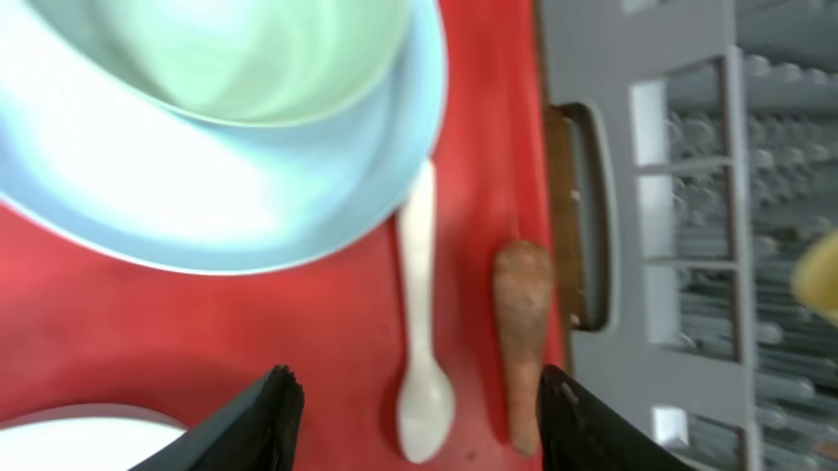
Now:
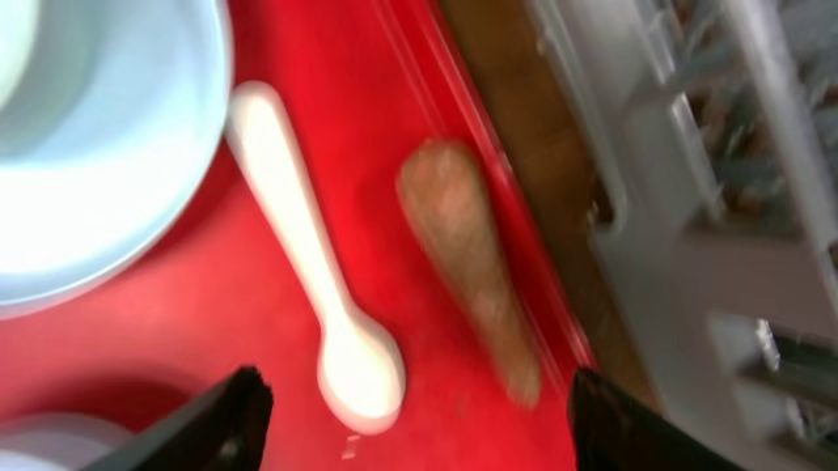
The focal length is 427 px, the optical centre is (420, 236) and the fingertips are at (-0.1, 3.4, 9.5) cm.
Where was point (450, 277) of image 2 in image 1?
[514, 346]
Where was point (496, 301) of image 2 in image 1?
[536, 371]
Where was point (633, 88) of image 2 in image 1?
[654, 250]
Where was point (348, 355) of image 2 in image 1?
[422, 394]
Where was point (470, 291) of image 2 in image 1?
[524, 360]
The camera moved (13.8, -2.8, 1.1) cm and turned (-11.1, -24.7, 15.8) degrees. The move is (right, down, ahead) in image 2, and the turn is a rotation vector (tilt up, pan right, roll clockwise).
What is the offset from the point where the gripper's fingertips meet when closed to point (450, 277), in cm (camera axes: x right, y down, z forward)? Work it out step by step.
Match in image 1: (514, 346)
Lens distortion: small
Corrected for the turn = (514, 346) rotated by (11.1, 24.7, -15.8) degrees = (757, 211)
Disparity in x = 757 - 450 = 307 px
Pixels from centre = 757 - 420 = 337 px
Depth = (focal length * move right - pixels from centre * move ahead) / disparity = (427 * 13.8 - 337 * 1.1) / 307 = (5892.6 - 370.7) / 307 = 5521.9 / 307 = 18.0 cm
Right of the camera = (x - centre x) * depth / focal length = (450 - 420) * 18.0 / 427 = 1.3 cm
Down from the camera = (y - centre y) * depth / focal length = (277 - 236) * 18.0 / 427 = 1.7 cm
From the fingertips = (right, down, depth) - fingertips = (1.3, 1.7, 18.0) - (-0.1, 3.4, 9.5) = (1.4, -1.7, 8.5) cm
Between the fingers? no
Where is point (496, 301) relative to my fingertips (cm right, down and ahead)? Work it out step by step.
Match in image 1: (536, 371)
Lens distortion: small
Corrected for the turn = (536, 371) rotated by (11.1, 24.7, -15.8) degrees = (797, 234)
Disparity in x = 797 - 496 = 301 px
Pixels from centre = 797 - 420 = 377 px
Depth = (focal length * move right - pixels from centre * move ahead) / disparity = (427 * 13.8 - 377 * 1.1) / 301 = (5892.6 - 414.7) / 301 = 5477.9 / 301 = 18.2 cm
Right of the camera = (x - centre x) * depth / focal length = (496 - 420) * 18.2 / 427 = 3.2 cm
Down from the camera = (y - centre y) * depth / focal length = (301 - 236) * 18.2 / 427 = 2.8 cm
From the fingertips = (right, down, depth) - fingertips = (3.2, 2.8, 18.2) - (-0.1, 3.4, 9.5) = (3.3, -0.6, 8.7) cm
Between the fingers? no
